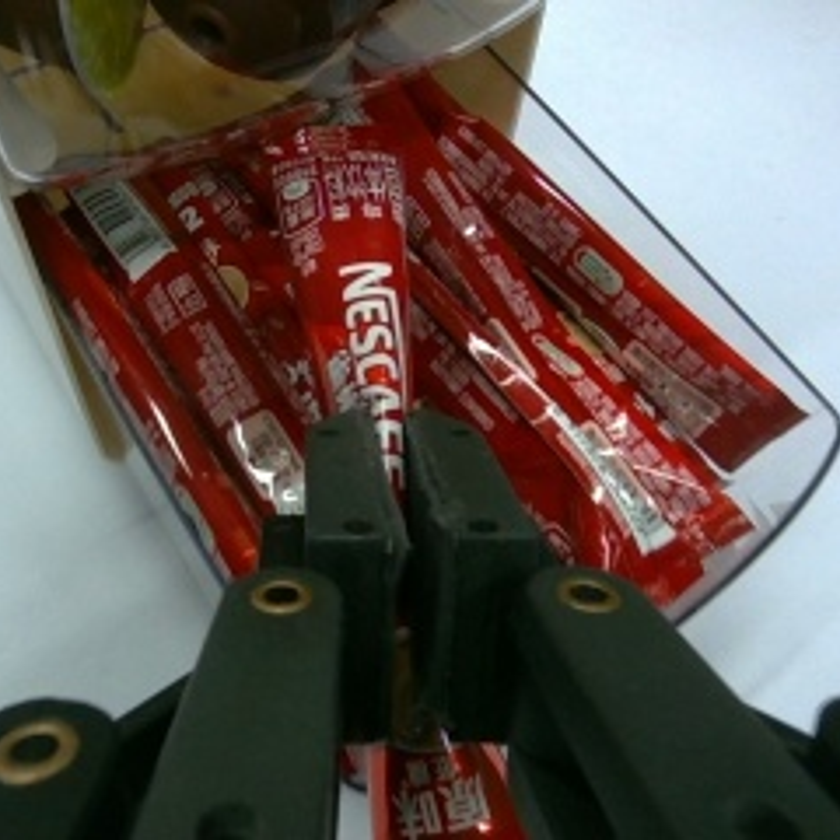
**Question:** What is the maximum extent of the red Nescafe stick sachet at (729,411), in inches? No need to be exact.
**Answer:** 5

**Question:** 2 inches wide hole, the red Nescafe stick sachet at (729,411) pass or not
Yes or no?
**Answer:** Yes

